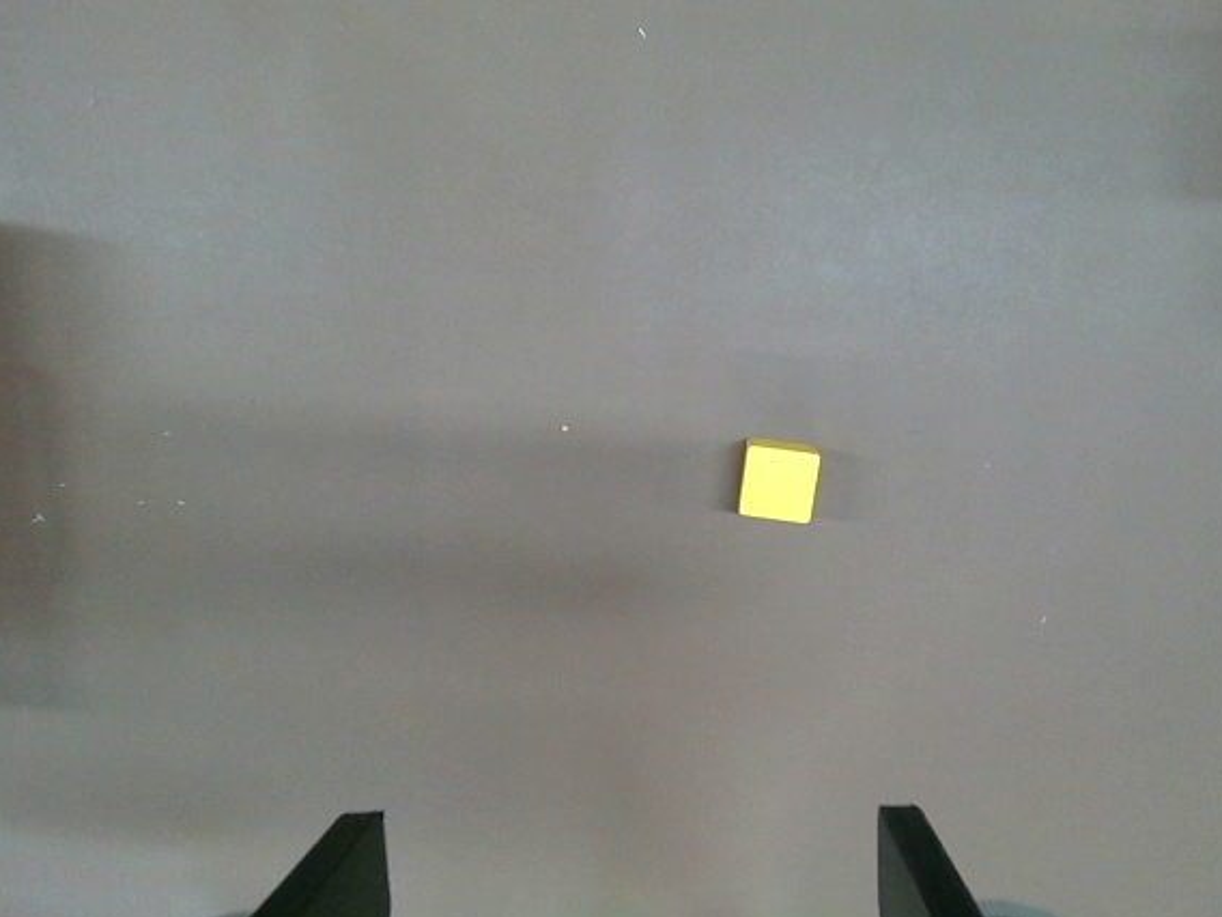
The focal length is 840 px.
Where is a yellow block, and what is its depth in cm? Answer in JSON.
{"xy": [782, 481], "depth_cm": 57.3}
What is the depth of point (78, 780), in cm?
72.8
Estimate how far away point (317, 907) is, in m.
0.120
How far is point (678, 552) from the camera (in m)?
0.636
